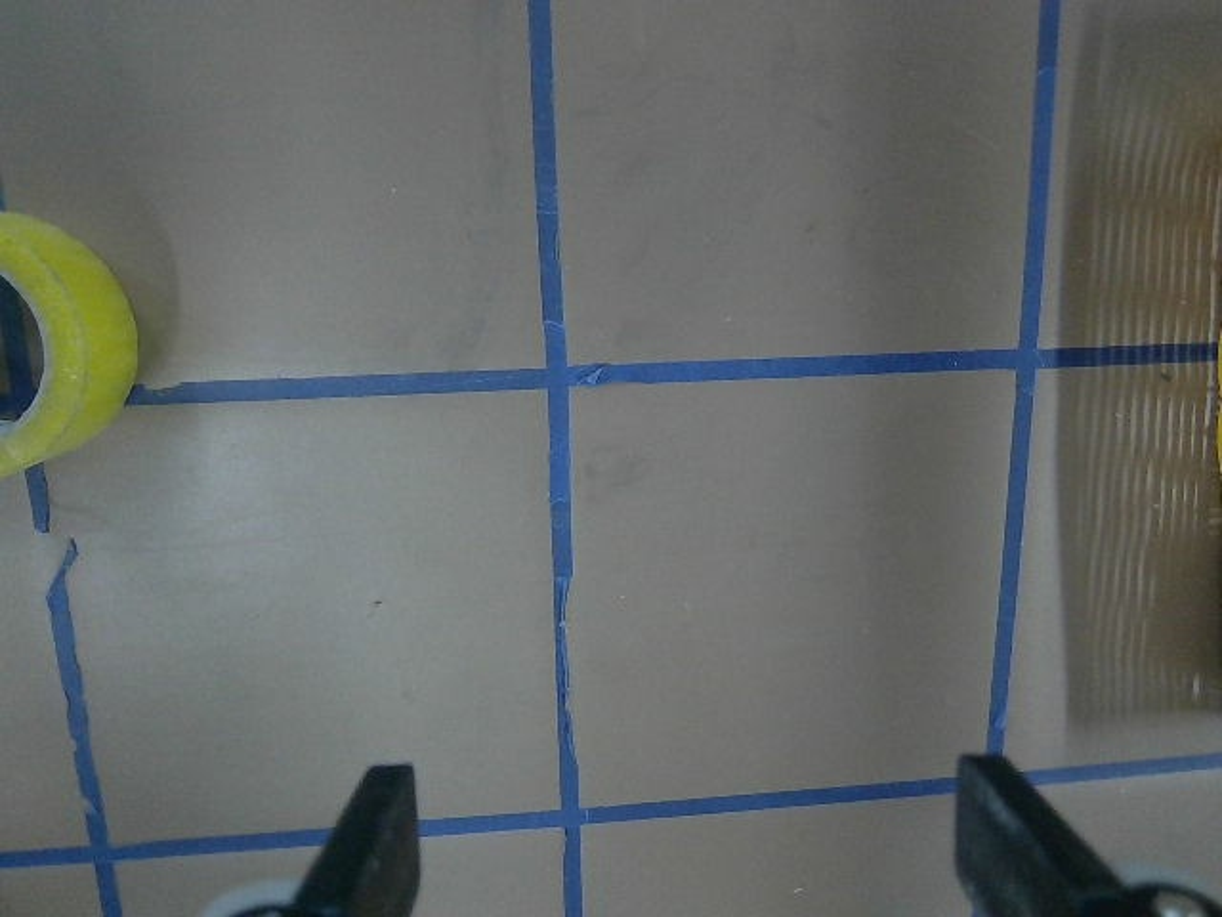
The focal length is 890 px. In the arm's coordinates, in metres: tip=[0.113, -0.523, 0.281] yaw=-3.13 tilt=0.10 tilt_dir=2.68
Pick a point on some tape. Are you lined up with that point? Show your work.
Tape: pixel (73, 297)
Where the gripper would land: (587, 485)
Gap right in the picture ≈ -0.208 m
Gap up in the picture ≈ 0.097 m
Picture right, in the arm's axes = (cos(yaw), sin(yaw)) = (cos(-3.13), sin(-3.13)) = (-1.000, -0.012)
Picture up, in the arm's axes = (-sin(yaw), cos(yaw)) = (0.012, -1.000)
Move = gap right × picture right + gap up × picture up = -0.208 × (-1.000, -0.012) + 0.097 × (0.012, -1.000) = (0.209, -0.095) m
Goal = tip + move = (0.113, -0.523) + (0.209, -0.095) = (0.322, -0.618) m
Distance to move = √(0.209² + (-0.095)²) = 0.230 m
Lined up (within 0.02 m)? 0.230 ≥ 0.02, so no
